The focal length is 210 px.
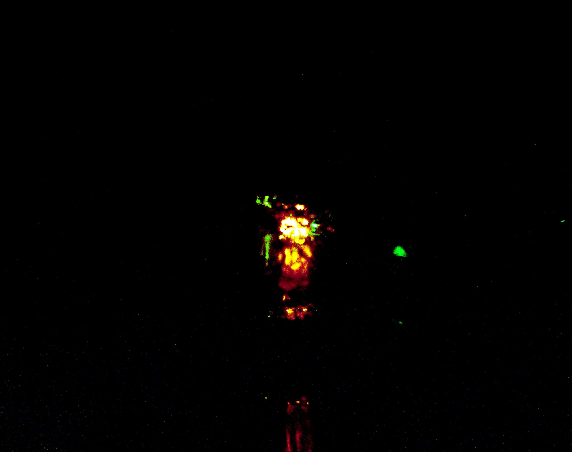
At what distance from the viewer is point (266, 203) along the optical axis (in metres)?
49.5

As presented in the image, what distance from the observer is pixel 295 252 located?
693 inches

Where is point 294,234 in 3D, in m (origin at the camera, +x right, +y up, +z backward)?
(0.40, -0.80, -17.64)

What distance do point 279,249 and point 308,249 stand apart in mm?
1898

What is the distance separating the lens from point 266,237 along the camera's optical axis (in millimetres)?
49366

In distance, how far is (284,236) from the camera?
17.6 m

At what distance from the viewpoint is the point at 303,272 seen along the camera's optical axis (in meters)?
6.91

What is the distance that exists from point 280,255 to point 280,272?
3839 mm

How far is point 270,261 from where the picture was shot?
29.3ft

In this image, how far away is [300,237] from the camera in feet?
57.8

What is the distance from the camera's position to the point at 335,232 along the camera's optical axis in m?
28.4

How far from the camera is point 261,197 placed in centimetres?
4486

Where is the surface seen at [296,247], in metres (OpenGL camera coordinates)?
(0.57, -1.83, -17.71)

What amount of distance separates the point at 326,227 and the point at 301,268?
1550 inches

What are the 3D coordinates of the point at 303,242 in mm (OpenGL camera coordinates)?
(1167, -1412, -17747)

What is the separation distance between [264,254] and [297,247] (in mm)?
7054
